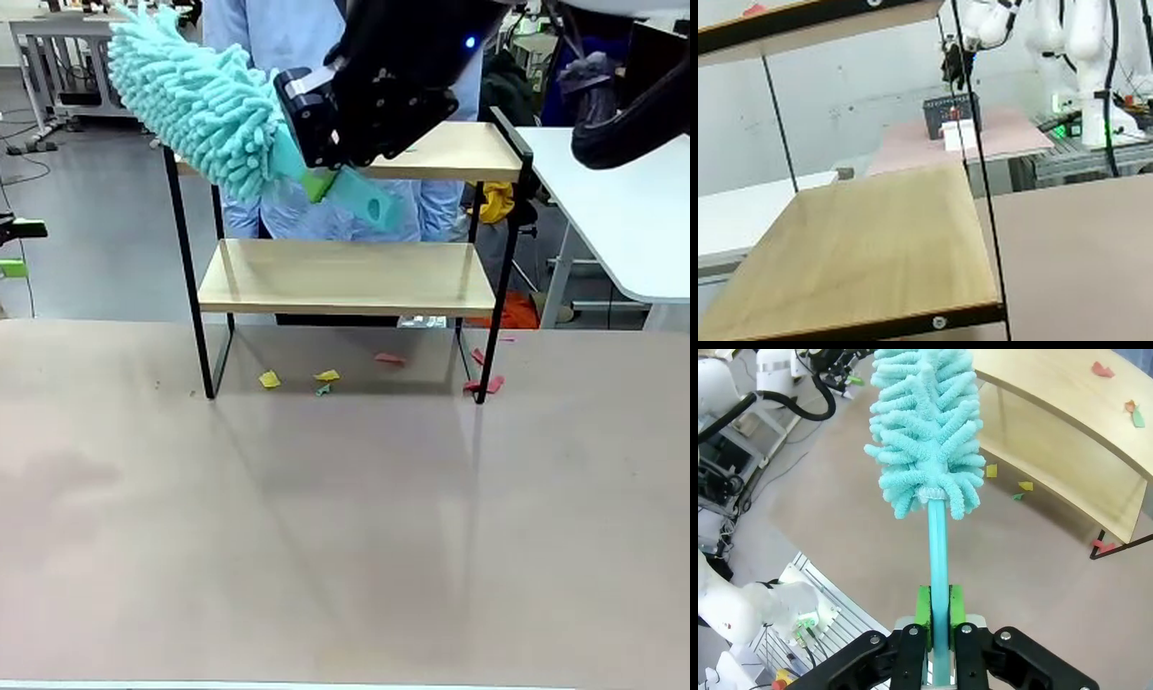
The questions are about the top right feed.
Question: Depth check: is the point at x=1087, y=170 in front of the shelf at x=846, y=263 from the camera's point of view? Reply YES or NO.
Answer: NO.

Question: Depth check: is the point at x=1011, y=23 in front of the point at x=871, y=218 from the camera's point of view? Reply YES or NO.
Answer: NO.

Question: Depth check: is the point at x=1143, y=308 in front of the point at x=828, y=75 from the camera's point of view? Reply YES or NO.
Answer: YES.

Question: Depth check: is the point at x=730, y=103 in front of the point at x=908, y=230 from the camera's point of view? Reply YES or NO.
Answer: NO.

Question: Kindly provide the distance between the shelf at x=846, y=263 and the point at x=1011, y=23. Tell me briefly.
Answer: Straight line: 5.7 feet.

Question: For the log: distance between the point at x=871, y=218 and the point at x=730, y=103? Answer in a sentence.
Answer: It comes to 9.7 feet.

Question: How long would a straight line from the point at x=1087, y=170 to the point at x=1143, y=308 be? Answer in a sentence.
Answer: It comes to 4.8 feet.

Question: The point at x=828, y=75 to the point at x=908, y=230, how far? Tell me briefly.
Answer: Roughly 10.8 feet in a straight line.

